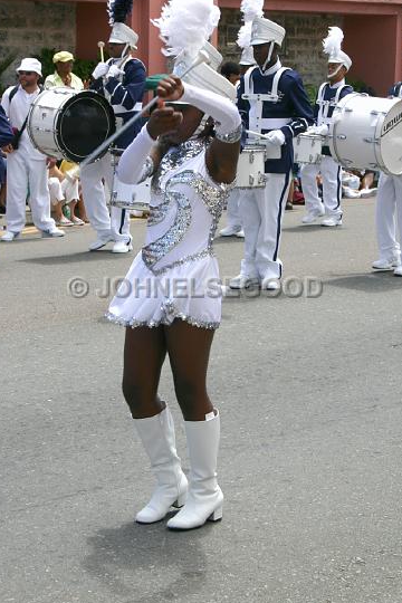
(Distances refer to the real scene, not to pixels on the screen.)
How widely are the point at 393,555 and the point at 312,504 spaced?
55cm

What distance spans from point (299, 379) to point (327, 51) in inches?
319

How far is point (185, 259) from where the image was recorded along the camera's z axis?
452 cm

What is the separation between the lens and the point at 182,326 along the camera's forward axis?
446 cm

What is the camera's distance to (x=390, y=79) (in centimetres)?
2258

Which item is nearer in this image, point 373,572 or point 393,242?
point 373,572

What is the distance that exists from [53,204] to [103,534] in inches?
375

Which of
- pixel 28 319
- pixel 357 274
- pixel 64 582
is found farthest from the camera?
pixel 357 274

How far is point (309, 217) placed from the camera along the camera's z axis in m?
14.3

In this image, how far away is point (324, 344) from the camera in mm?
7709

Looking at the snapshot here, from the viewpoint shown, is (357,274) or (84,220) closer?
(357,274)

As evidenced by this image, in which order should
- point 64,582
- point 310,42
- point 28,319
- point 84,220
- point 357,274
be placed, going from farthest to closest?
point 310,42
point 84,220
point 357,274
point 28,319
point 64,582

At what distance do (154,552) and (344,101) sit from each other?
22.1ft

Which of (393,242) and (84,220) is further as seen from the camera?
(84,220)

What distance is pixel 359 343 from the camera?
775 cm

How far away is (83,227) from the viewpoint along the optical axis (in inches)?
545

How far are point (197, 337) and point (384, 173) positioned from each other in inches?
236

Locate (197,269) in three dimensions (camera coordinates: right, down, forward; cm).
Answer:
(-1, -12, 451)

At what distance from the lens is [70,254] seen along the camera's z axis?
1141 cm

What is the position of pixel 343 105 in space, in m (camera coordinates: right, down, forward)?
(1.22, -1.68, 10.37)

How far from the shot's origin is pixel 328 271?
10519 mm

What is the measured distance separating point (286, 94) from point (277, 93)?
71 millimetres

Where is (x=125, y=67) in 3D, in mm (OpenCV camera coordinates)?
(-708, -2196, 11331)
